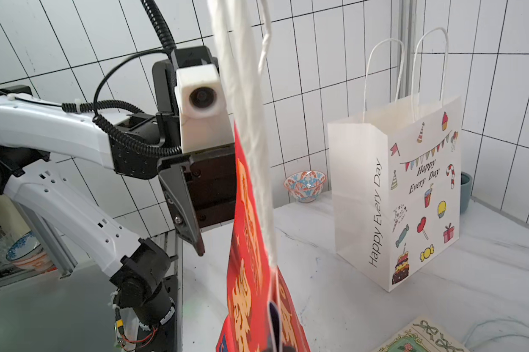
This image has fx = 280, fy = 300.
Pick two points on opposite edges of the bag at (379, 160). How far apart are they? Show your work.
True size ≈ 23.0 cm
Edge pixels: (330, 163), (460, 157)
Size in the image = √((460 − 330)² + (163 − 157)²) = 130 px
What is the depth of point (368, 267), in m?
0.53
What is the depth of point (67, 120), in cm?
34.9
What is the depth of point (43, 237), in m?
0.68
